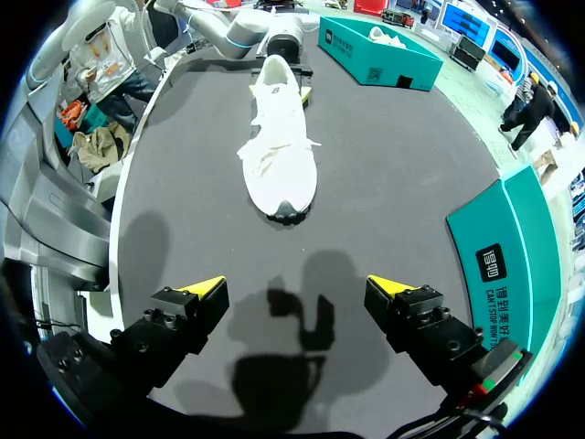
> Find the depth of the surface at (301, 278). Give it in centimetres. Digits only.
24.4
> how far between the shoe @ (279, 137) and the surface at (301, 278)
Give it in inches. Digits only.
7.4
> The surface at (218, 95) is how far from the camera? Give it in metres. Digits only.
0.413
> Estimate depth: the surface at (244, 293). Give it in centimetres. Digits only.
23.5
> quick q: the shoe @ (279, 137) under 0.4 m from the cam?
Yep.
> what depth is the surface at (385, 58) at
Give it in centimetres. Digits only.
34.5
